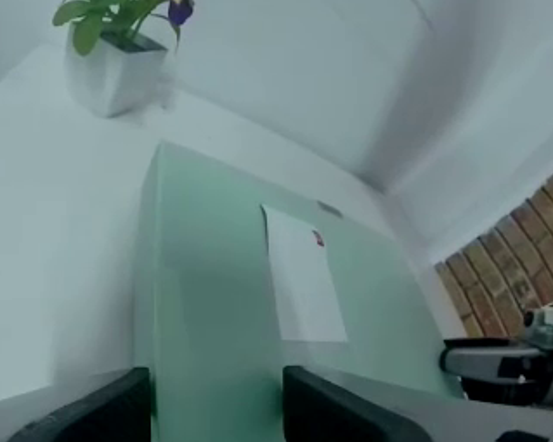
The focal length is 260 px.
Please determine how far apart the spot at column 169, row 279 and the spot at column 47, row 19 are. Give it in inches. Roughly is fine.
About 14 in apart.

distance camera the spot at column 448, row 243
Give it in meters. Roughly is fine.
It's 0.71 m away.

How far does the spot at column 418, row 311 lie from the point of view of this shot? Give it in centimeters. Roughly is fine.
Depth: 20 cm.

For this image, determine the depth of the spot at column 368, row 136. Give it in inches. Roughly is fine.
That's 20 in.

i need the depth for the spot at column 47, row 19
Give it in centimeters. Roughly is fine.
Depth: 19 cm.

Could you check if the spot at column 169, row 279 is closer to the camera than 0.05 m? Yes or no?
no

